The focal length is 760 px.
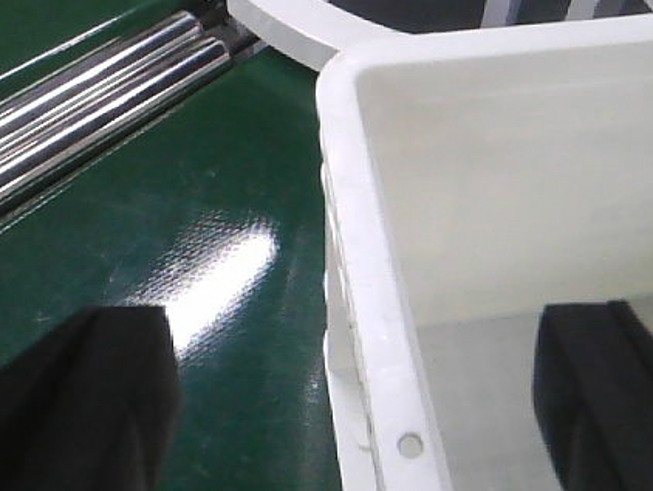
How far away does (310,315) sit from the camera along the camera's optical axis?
0.473 meters

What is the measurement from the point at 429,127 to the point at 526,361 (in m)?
0.197

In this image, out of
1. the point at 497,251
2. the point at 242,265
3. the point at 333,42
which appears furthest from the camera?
the point at 333,42

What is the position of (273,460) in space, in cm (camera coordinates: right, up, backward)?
(-2.8, -11.4, -42.9)

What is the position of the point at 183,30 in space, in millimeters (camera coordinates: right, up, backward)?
(-116, 174, -610)

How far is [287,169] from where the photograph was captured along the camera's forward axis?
534 mm

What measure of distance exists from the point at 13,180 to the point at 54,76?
0.330 ft

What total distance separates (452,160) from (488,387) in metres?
0.167

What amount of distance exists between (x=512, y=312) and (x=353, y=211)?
0.795 ft

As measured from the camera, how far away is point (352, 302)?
0.229m

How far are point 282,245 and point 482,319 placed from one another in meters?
0.135

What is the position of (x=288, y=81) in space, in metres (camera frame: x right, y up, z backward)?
(-0.030, 0.125, -0.578)

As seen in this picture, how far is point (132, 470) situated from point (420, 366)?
132 millimetres

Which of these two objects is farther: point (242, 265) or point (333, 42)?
point (333, 42)

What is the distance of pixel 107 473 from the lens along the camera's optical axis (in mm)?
86

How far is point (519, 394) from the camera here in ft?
1.443

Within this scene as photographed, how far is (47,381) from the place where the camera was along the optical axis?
0.309 ft

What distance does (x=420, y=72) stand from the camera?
28.2cm

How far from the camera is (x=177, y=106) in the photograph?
0.571 metres

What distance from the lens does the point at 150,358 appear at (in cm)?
10.4

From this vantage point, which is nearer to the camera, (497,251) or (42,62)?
(497,251)

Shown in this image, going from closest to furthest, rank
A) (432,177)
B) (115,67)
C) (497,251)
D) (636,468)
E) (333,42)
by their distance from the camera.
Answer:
1. (636,468)
2. (432,177)
3. (497,251)
4. (333,42)
5. (115,67)

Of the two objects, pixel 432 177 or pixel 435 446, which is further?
pixel 432 177
